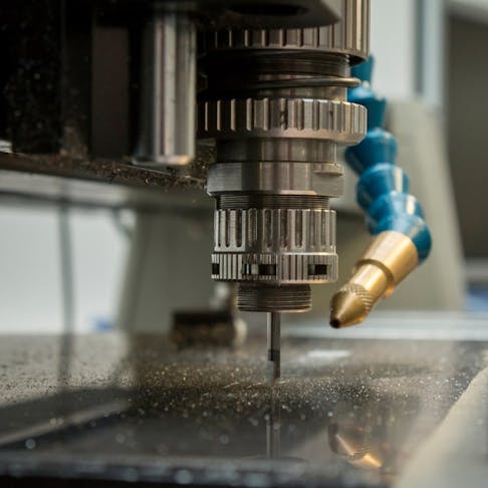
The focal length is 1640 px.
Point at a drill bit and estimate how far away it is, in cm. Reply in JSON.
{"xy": [274, 345], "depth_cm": 70.8}
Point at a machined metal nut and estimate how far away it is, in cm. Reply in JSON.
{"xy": [282, 119], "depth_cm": 63.1}
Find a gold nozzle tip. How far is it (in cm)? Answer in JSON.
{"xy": [348, 307], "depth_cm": 68.3}
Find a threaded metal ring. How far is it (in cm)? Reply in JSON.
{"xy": [273, 298], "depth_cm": 65.1}
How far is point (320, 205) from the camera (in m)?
0.649
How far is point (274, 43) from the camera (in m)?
0.628
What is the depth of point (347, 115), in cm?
64.5
